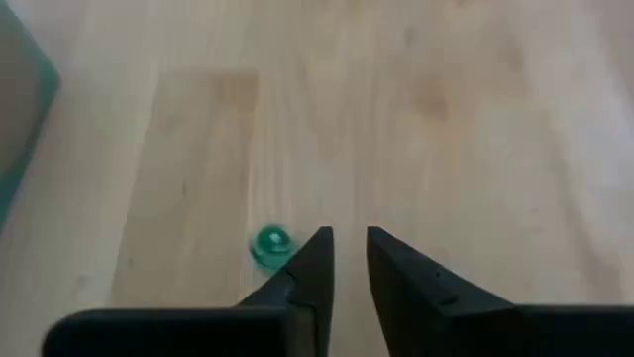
Out of pixel <556, 178> and pixel <204, 281>, closest to the camera is pixel <204, 281>.
Pixel <366, 81> lies at roughly 159 mm from the camera.
The camera is separated from pixel <315, 221> by 132 mm.
The distance from the camera to pixel <76, 229> comes out to 127 mm.
Pixel <343, 61> is at a depth of 163 mm.
The image puts pixel <131, 67> at a depth of 157 mm.
